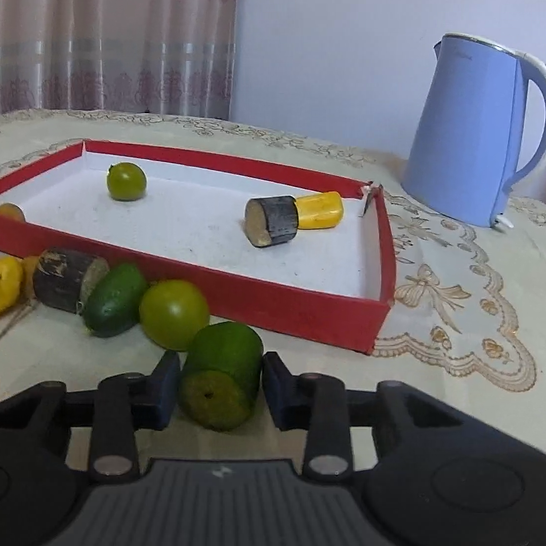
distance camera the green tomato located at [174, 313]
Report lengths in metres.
0.172 m
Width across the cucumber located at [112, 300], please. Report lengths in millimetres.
40 mm
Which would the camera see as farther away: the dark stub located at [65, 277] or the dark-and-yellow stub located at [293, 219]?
the dark-and-yellow stub
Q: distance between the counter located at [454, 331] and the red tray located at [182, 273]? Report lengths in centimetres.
18.2 cm
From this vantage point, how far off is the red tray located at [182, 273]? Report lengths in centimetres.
19.1 cm
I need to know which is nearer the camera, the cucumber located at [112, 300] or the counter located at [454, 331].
the cucumber
